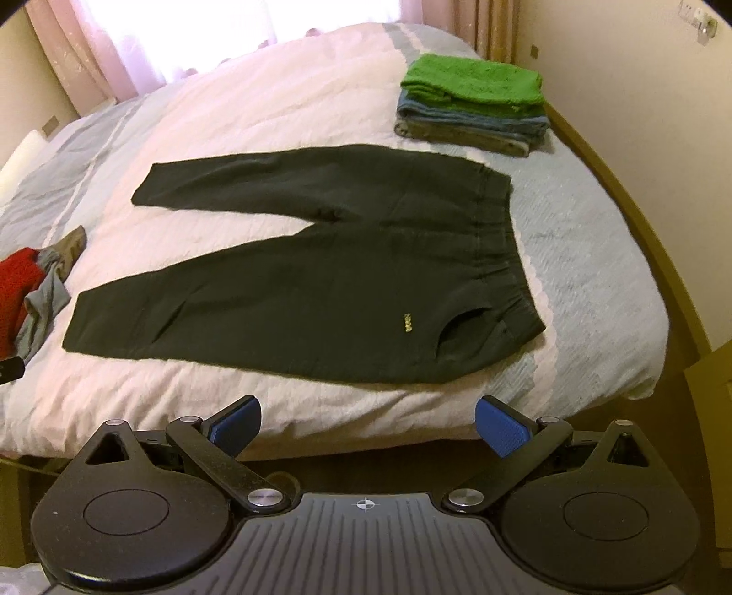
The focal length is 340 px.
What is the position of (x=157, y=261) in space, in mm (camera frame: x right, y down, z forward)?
(-370, -94, 513)

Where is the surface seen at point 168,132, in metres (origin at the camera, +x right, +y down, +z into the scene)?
(-0.567, -0.514, 0.746)

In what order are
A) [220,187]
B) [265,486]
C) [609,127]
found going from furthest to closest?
[609,127] → [220,187] → [265,486]

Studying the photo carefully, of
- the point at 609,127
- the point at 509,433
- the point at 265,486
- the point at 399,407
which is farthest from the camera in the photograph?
the point at 609,127

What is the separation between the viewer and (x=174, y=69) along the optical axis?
4.046 feet

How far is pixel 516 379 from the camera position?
0.382 metres

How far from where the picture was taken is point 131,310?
47.4cm

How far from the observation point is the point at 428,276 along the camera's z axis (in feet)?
1.430

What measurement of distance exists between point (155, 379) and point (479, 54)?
2209mm

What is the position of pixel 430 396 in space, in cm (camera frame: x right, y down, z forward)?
(7.2, 9.4, 38.6)

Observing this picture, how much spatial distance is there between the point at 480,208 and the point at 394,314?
223mm

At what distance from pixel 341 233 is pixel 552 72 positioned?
1523 mm

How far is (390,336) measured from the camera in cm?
40.3

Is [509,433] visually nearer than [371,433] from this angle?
Yes

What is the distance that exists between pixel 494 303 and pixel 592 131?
1379 mm

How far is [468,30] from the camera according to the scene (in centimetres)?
147.9

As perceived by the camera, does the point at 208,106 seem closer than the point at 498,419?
No

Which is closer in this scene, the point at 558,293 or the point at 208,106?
the point at 558,293

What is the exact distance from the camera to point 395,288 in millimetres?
430

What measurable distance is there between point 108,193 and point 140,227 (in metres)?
0.248

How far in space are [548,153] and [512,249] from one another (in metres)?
0.295

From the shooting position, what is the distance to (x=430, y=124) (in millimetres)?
569

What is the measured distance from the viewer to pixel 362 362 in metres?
0.394
